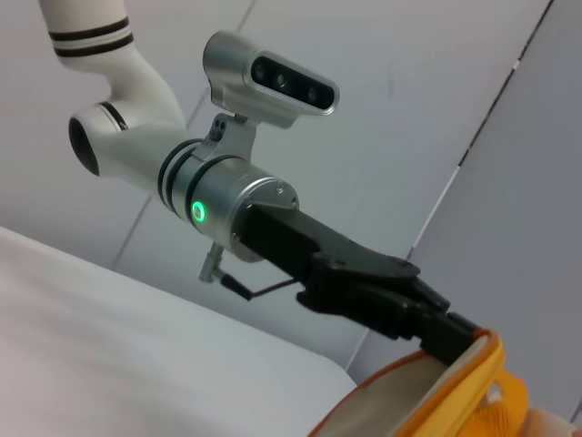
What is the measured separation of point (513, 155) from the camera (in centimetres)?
86.1

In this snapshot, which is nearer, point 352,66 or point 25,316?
point 25,316

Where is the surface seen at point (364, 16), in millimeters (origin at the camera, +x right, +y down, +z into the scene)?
(101, -307, 838)

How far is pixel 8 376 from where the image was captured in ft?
1.389

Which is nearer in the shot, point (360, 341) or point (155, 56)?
point (155, 56)

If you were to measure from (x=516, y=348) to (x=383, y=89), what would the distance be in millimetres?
433

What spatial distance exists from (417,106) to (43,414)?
710mm

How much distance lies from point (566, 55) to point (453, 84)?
17.1 centimetres

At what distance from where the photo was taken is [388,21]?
852 mm

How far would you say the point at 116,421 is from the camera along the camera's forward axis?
443 mm

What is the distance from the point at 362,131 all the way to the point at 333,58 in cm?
12.3

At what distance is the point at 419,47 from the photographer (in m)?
0.879

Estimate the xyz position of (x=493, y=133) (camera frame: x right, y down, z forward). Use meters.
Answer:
(0.328, -0.145, 0.926)

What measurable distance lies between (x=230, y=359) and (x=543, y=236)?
0.442 metres

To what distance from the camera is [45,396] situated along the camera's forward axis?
424 millimetres

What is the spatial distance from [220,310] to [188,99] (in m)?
0.333

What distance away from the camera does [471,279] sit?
819 millimetres

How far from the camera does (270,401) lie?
63.5 cm

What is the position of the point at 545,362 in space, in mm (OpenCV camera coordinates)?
(293, 169, 657)

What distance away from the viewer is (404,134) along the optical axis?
35.86 inches

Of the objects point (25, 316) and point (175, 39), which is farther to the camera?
point (175, 39)

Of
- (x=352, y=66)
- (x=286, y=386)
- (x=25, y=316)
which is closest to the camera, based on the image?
(x=25, y=316)

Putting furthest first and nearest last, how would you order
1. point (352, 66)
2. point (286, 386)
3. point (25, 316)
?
point (352, 66) > point (286, 386) > point (25, 316)
